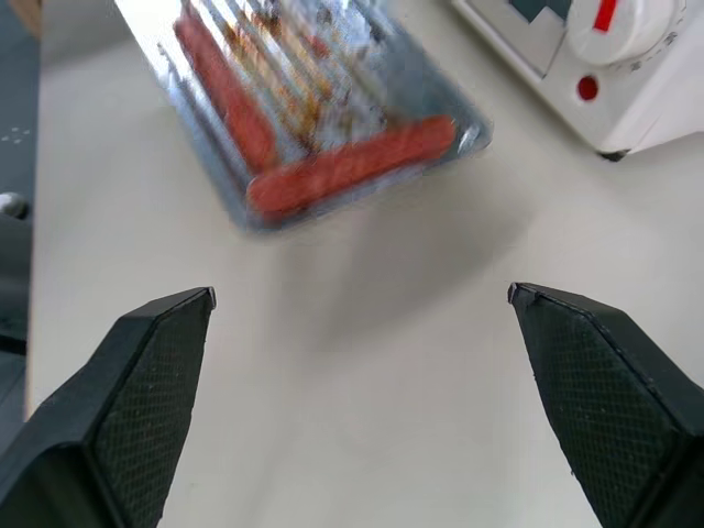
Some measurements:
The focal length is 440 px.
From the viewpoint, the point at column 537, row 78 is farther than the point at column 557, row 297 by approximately 0.155 metres.
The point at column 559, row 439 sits 0.081 metres from the camera.
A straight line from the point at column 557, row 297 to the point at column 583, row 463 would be 0.030 metres long.
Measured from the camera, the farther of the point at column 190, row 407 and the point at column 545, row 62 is the point at column 545, row 62.
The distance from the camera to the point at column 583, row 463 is 0.073 metres.
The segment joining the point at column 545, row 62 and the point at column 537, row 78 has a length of 0.010 metres.
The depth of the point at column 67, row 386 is 0.061 metres.
